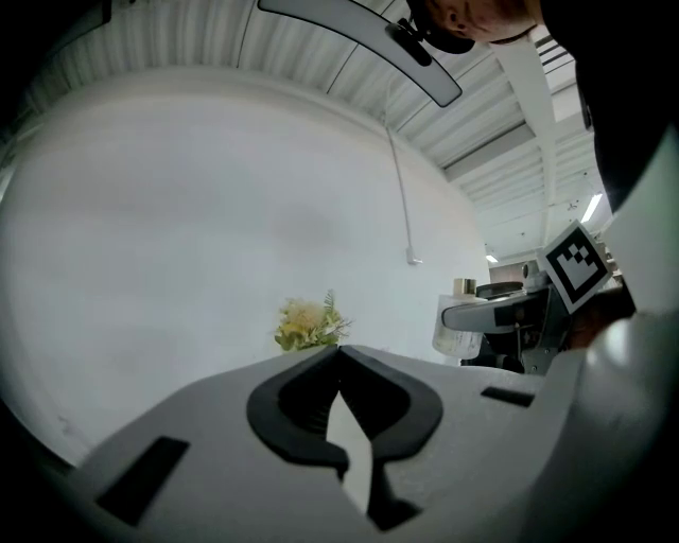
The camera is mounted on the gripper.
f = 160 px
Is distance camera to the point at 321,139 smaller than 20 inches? no
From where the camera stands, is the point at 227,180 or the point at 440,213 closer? point at 227,180
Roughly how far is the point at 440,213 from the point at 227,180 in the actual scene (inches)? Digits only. 58.2
